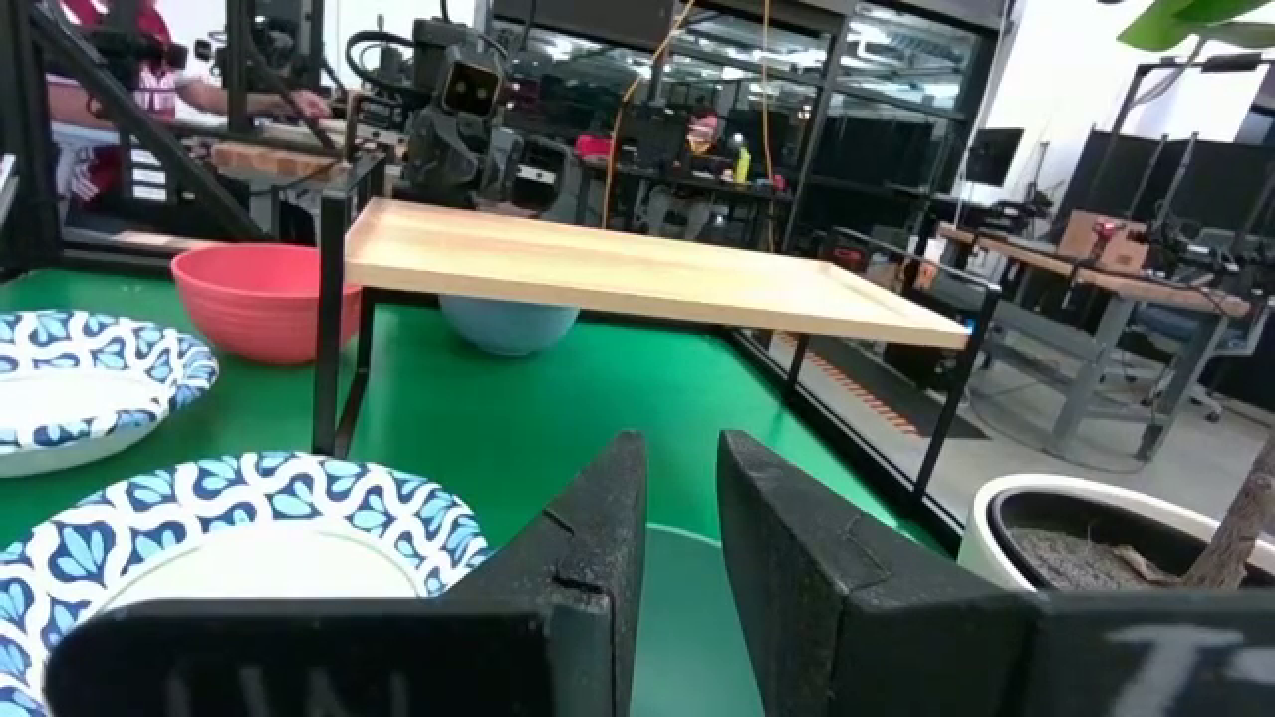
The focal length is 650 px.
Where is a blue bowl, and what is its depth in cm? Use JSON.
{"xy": [507, 327], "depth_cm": 60.3}
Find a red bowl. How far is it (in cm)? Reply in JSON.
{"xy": [254, 269], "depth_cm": 57.0}
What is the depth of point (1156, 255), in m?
3.205
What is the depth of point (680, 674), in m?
0.273
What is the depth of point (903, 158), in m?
4.980
